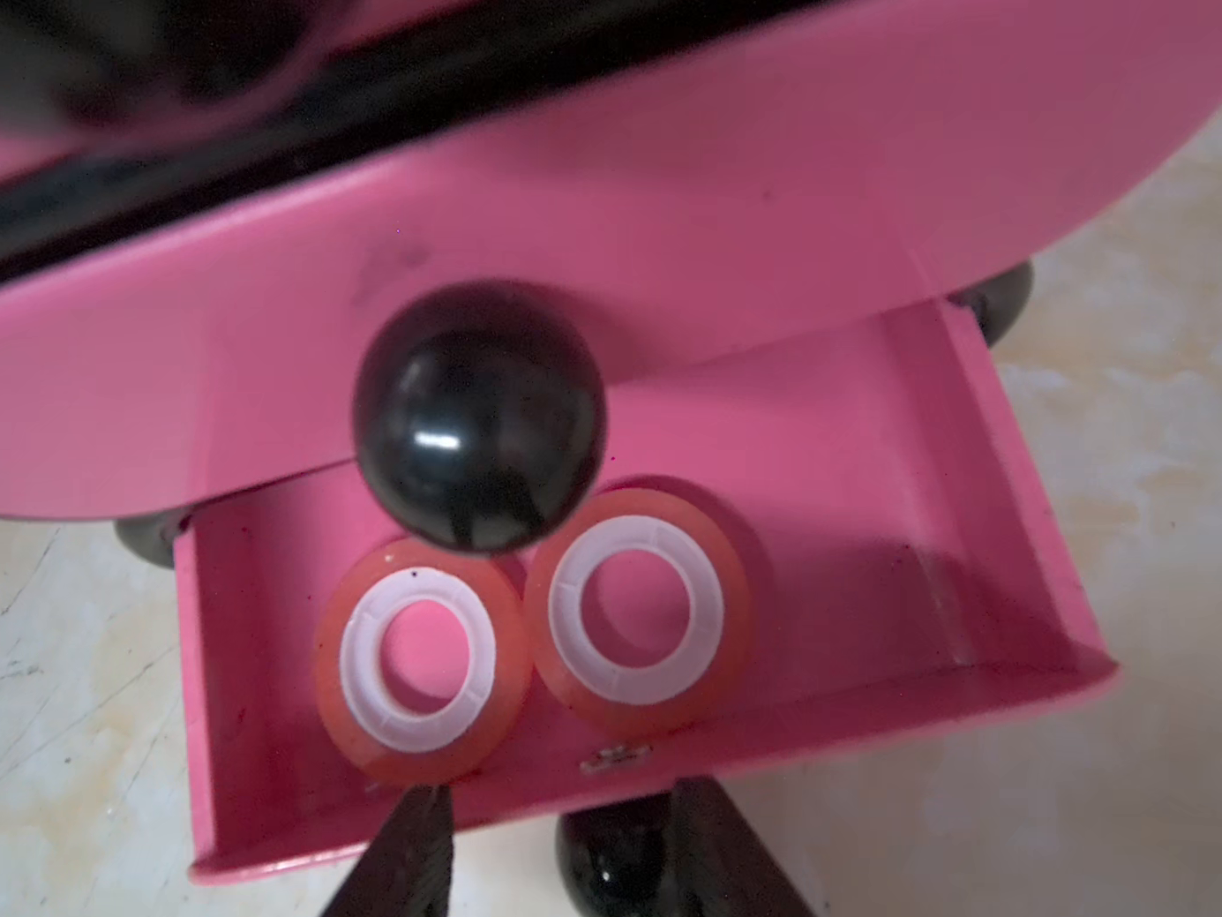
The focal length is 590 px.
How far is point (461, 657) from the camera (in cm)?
12.9
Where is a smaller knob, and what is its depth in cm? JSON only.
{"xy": [480, 398], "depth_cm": 6.1}
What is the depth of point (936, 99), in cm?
6.0
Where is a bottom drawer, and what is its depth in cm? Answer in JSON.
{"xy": [844, 446], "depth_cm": 12.6}
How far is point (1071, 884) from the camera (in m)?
0.126
